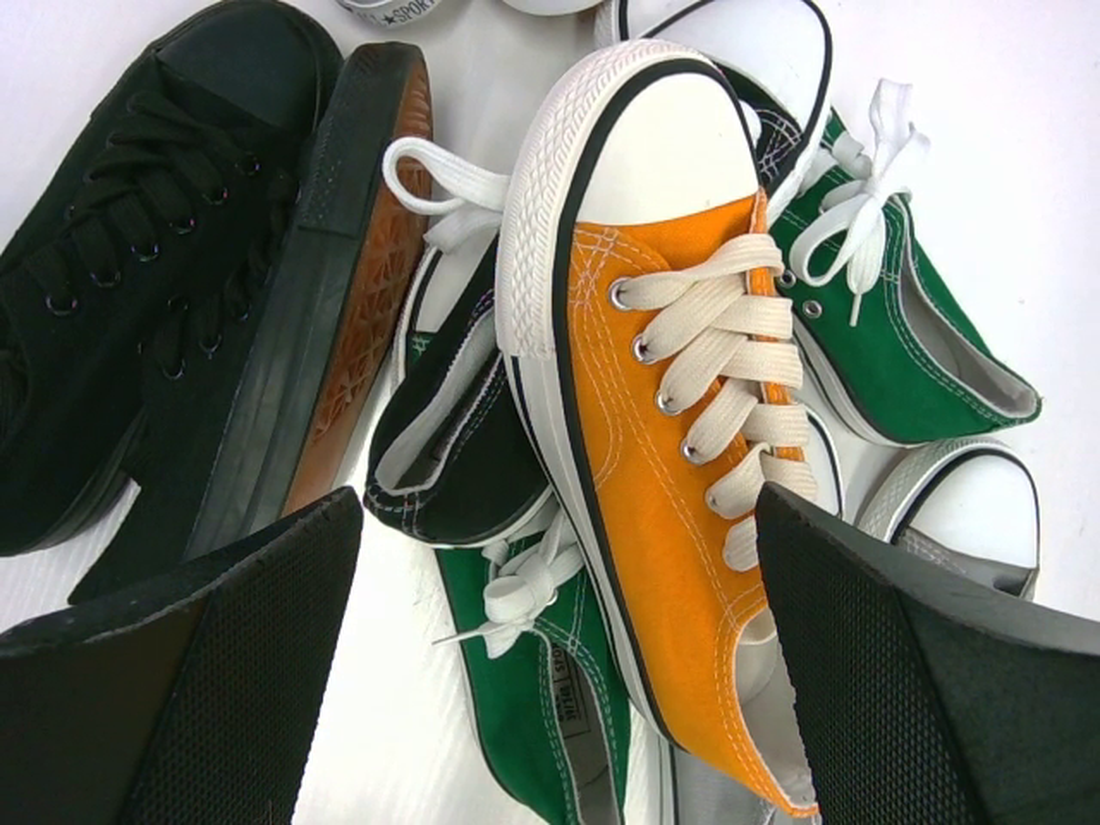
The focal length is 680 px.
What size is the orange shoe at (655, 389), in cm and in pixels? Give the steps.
True size ≈ 22.7 cm
Edges: (597, 53), (722, 768)
Size in the image = √((722 - 597)² + (768 - 53)²) = 726 px
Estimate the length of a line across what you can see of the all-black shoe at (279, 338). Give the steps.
True size ≈ 6.7 cm
Edges: (200, 306), (374, 376)
Size in the image = √((374 - 200)² + (376 - 306)²) = 188 px
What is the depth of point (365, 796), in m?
0.297
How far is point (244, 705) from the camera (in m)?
0.096
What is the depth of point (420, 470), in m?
0.188
